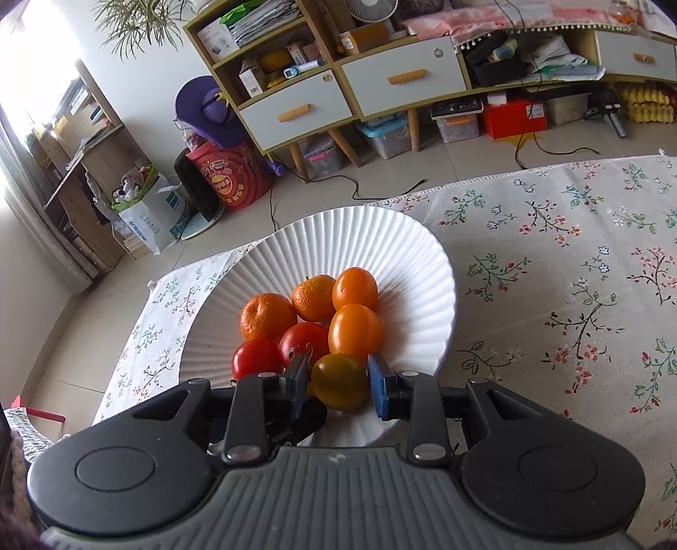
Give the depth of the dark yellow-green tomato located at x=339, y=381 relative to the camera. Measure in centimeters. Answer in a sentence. The depth is 14.2 cm.
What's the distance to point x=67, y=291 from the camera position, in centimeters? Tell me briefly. Roughly 165.7 cm from the viewpoint.
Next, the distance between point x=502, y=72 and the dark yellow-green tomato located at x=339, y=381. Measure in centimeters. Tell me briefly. Around 103.6 cm.
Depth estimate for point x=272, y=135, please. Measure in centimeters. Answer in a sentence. It's 100.4 cm away.
